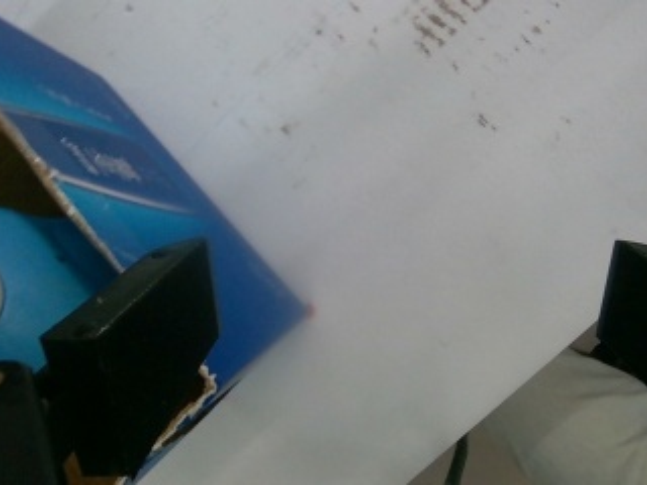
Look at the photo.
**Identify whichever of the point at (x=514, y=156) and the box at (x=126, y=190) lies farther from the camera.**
The point at (x=514, y=156) sits farther back.

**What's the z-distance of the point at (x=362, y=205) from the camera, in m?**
0.319 meters, roughly.

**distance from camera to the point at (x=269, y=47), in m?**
Somewhere near 0.328 meters.

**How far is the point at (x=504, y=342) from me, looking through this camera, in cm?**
It's 30.6 centimeters away.

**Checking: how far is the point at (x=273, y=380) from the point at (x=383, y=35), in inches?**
Roughly 10.5 inches.

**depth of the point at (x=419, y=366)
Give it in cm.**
Roughly 31.5 centimeters from the viewpoint.

